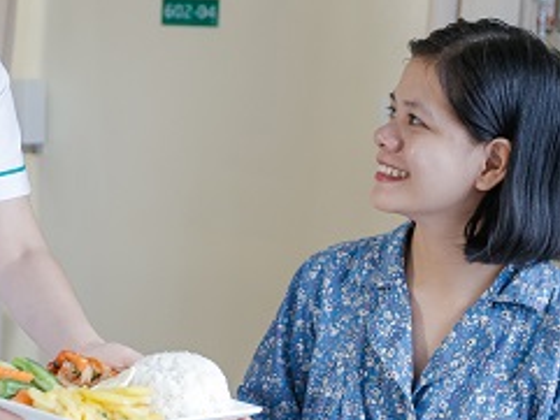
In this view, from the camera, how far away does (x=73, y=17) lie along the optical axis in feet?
13.1

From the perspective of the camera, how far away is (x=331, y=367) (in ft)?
5.57

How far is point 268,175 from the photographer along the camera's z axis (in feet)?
12.2

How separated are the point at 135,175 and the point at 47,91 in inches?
16.4

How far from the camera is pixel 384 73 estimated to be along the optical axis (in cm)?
352

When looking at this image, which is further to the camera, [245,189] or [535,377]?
[245,189]

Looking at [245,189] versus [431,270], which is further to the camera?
[245,189]

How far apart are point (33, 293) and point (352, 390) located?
441 millimetres

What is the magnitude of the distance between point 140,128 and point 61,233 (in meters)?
0.45

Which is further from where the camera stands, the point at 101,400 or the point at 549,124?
the point at 549,124

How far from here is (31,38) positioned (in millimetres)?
4033

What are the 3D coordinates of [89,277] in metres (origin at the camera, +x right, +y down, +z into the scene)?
(-0.60, 0.21, 4.05)

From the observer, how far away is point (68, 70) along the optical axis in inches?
158

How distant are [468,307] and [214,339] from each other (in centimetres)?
227

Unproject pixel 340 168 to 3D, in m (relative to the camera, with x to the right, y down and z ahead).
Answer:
(0.17, -0.12, 3.62)

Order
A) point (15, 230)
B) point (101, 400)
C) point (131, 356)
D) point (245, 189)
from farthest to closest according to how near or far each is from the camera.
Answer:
1. point (245, 189)
2. point (15, 230)
3. point (131, 356)
4. point (101, 400)

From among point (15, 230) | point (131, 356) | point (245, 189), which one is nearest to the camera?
point (131, 356)

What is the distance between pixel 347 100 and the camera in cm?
358

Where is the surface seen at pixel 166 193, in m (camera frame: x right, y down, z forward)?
(-0.34, -0.05, 3.90)

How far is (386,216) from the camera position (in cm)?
354

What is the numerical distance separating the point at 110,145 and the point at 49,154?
233 mm

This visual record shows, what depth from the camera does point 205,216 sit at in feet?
12.6

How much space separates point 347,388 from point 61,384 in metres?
0.47
